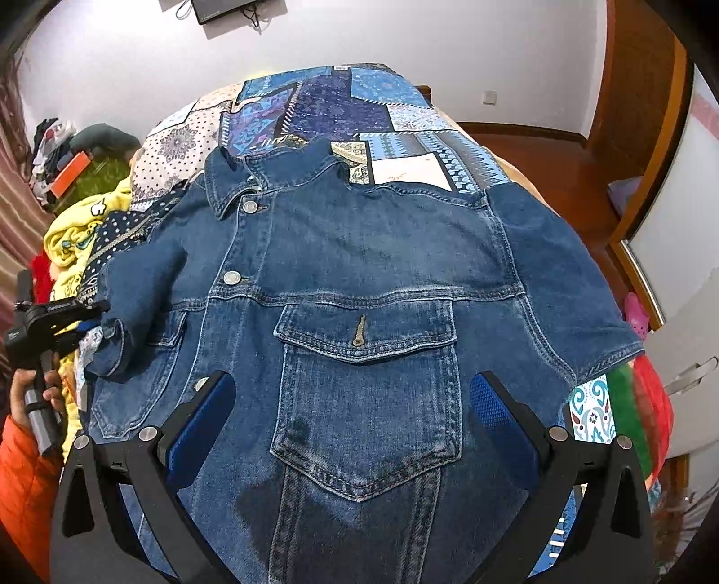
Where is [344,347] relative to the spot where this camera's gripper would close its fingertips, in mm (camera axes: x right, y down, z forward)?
(-5, -1, 68)

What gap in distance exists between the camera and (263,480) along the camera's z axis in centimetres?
12.5

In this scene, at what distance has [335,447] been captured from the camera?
14.3 cm

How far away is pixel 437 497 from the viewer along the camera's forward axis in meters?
0.108

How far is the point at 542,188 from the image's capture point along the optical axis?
1.049m

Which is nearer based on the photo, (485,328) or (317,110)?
(485,328)

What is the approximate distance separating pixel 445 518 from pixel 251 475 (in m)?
0.109

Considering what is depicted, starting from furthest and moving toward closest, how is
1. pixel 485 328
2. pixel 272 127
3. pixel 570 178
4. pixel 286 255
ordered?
1. pixel 570 178
2. pixel 272 127
3. pixel 286 255
4. pixel 485 328

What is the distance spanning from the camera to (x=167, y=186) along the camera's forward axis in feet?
1.621

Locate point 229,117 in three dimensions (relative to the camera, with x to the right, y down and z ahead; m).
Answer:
(-0.291, -0.431, 0.519)

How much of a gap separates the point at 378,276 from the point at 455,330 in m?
0.079

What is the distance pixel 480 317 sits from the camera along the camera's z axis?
7.62 inches

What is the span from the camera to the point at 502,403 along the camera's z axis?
8.2cm

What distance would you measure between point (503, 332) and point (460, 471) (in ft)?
0.353

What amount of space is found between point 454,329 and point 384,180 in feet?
0.731

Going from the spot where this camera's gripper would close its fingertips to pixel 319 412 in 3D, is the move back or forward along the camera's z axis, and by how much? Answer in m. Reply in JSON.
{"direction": "forward", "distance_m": 0.035}

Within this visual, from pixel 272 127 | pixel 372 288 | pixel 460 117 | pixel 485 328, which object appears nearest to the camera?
pixel 485 328

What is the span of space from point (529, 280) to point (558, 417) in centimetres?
11.2

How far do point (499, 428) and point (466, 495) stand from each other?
6.2 cm

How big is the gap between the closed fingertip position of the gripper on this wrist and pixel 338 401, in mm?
53

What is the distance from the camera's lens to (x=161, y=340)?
0.721 ft

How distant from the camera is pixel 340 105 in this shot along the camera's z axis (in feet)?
1.587

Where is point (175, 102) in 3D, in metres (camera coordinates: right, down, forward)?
(-0.976, -1.085, 1.027)

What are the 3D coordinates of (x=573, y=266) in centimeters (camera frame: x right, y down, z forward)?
(21.4, -2.9, 20.1)

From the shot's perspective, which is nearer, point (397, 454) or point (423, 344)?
point (397, 454)

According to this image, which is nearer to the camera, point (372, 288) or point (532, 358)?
point (532, 358)

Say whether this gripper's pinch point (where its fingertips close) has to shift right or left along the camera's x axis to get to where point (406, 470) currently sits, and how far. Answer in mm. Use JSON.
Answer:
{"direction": "right", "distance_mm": 28}
